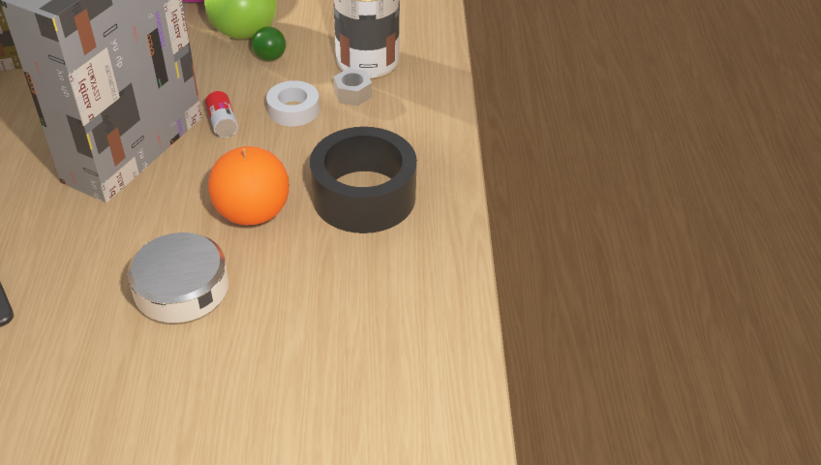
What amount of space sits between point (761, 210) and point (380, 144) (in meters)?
1.220

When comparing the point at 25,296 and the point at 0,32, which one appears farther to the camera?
the point at 0,32

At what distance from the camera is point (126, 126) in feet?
2.974

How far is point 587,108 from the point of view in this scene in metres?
2.123

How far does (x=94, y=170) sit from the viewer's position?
89.3cm

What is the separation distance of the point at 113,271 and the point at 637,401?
995mm

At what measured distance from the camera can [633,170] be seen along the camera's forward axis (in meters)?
1.976

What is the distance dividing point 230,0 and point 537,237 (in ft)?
3.051

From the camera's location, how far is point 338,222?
89.7cm

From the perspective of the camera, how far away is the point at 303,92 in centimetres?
102.9

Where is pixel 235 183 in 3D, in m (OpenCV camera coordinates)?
(-0.161, -0.045, 0.855)

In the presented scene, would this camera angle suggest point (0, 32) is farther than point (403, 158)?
Yes

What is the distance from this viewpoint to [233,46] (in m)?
1.114

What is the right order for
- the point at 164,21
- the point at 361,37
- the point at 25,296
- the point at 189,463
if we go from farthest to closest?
1. the point at 361,37
2. the point at 164,21
3. the point at 25,296
4. the point at 189,463

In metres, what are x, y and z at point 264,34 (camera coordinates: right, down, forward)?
(-0.167, -0.228, 1.067)

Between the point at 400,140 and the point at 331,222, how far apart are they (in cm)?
10.7

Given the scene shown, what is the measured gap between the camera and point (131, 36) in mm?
866
